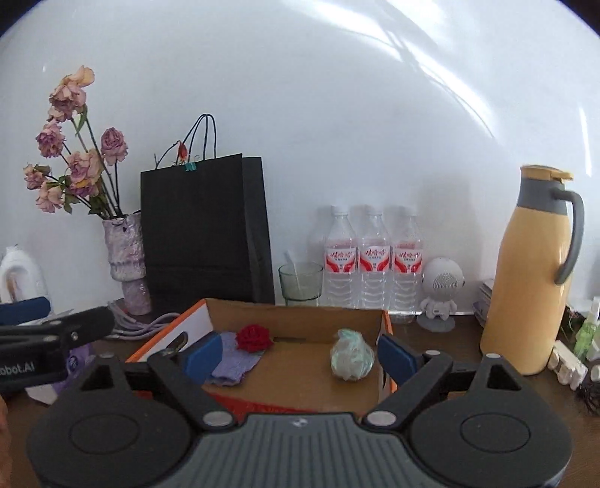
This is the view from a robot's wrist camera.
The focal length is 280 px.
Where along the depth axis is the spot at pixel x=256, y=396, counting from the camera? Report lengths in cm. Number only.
35
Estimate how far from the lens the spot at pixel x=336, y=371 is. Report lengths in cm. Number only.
35
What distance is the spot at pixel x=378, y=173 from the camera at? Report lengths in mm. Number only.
492
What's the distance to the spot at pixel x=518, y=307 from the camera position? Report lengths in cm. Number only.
32
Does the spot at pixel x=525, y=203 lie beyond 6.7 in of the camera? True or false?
True
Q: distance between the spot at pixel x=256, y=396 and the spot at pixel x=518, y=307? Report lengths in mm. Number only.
399
